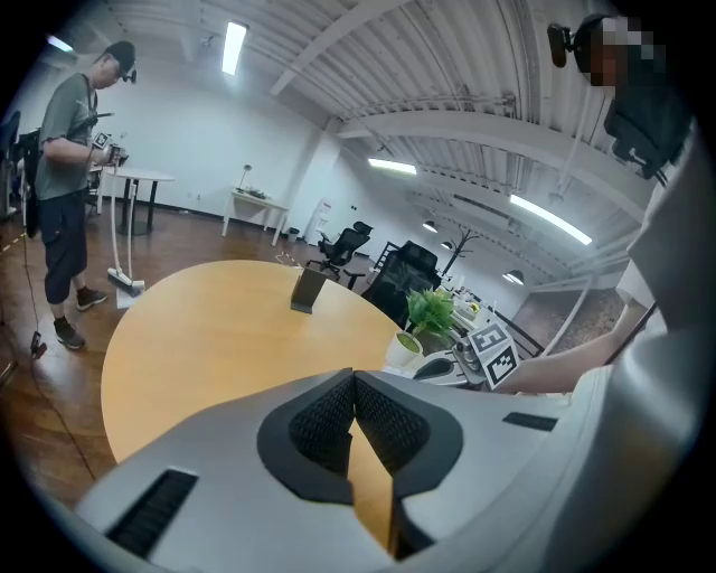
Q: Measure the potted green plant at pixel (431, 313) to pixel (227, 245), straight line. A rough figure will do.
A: My estimate is 284 cm.
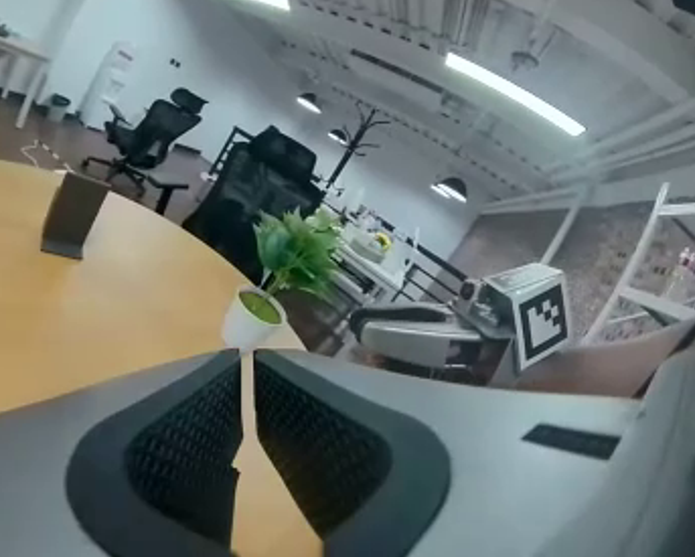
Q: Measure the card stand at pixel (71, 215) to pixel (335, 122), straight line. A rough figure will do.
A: My estimate is 504 cm.
